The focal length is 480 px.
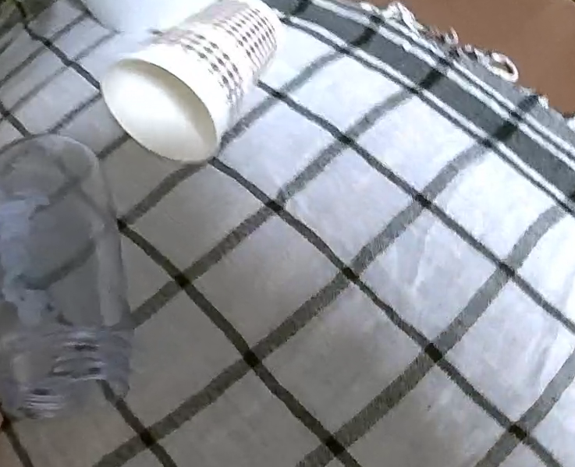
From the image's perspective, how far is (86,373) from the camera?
0.526 ft

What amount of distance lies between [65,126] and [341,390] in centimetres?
24.3

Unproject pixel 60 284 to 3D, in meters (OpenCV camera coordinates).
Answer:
(-0.086, 0.017, 0.168)

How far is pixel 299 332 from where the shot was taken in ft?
0.693

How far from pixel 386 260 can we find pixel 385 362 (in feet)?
0.161

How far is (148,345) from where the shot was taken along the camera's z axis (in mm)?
214

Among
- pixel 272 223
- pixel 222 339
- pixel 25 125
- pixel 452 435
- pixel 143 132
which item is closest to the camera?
pixel 452 435

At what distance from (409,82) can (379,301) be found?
0.483 ft

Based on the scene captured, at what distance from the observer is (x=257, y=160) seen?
0.261m

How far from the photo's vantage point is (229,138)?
10.70 inches

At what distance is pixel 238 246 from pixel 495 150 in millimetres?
155

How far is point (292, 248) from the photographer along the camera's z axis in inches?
9.16

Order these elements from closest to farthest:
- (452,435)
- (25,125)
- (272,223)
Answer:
(452,435), (272,223), (25,125)

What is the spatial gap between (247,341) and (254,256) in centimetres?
4.2

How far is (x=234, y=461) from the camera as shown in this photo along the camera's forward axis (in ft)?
0.605

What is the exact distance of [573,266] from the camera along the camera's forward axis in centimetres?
21.7

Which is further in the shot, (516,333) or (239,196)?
(239,196)

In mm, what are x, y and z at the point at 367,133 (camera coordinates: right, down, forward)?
(45, -57, 265)

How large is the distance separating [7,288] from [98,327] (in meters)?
0.041

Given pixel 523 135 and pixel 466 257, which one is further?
pixel 523 135

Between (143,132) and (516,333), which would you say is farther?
(143,132)

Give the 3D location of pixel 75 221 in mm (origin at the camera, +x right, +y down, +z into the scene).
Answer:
(-87, -8, 187)

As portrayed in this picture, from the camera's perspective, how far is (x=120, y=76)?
0.228 m
